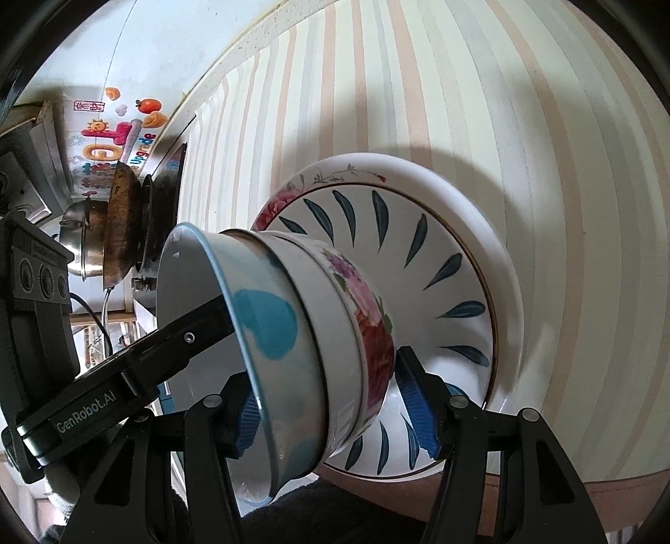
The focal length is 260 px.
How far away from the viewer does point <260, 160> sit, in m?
Point <260, 160> sits about 0.249 m away.
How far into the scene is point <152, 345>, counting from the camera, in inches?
3.2 in or so.
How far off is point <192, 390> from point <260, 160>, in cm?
I get 23.1 cm.
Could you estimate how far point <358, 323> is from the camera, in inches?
About 3.4 in.
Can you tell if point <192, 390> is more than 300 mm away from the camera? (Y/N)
N.
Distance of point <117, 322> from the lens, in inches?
About 32.9 in from the camera.
